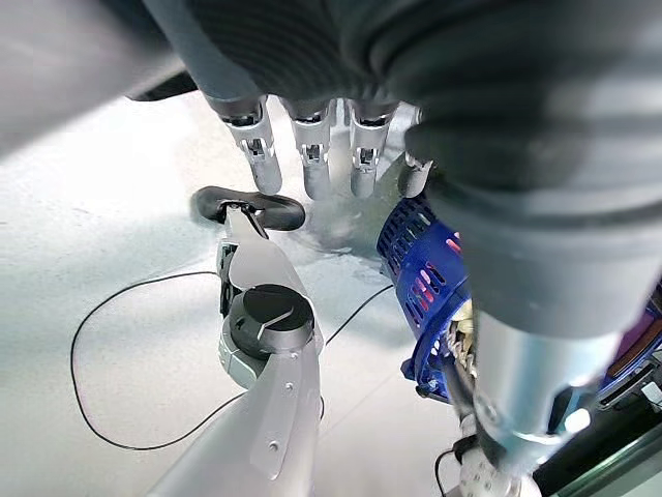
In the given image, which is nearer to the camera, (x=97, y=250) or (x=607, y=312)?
(x=607, y=312)

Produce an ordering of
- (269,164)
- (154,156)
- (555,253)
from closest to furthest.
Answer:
(555,253), (269,164), (154,156)

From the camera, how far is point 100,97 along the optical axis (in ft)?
0.38

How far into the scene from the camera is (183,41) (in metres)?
0.07

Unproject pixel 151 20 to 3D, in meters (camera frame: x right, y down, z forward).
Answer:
(-0.052, -0.069, 0.089)

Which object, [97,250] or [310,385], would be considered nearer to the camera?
[310,385]

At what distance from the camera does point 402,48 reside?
0.169ft

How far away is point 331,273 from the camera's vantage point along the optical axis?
744 mm

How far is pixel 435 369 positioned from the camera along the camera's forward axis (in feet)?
1.61

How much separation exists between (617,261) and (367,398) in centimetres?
106.9

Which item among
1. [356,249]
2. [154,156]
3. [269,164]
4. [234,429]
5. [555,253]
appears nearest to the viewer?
[555,253]

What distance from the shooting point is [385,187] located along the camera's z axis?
25.85 inches

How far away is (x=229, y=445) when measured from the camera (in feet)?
0.67

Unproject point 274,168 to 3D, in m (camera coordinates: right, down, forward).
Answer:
(-0.032, -0.051, 0.164)

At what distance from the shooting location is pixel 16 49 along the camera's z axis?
9.3 cm

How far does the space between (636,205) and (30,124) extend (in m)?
0.20

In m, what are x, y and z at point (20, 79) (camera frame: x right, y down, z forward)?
(-0.103, -0.062, 0.103)

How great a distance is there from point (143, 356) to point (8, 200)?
1.358 feet

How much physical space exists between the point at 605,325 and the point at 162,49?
0.461 feet

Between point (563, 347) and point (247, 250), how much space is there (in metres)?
0.37

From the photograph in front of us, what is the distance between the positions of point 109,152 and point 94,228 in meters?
0.15

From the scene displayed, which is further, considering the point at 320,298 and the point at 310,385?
the point at 320,298

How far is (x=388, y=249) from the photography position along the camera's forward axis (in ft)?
2.15
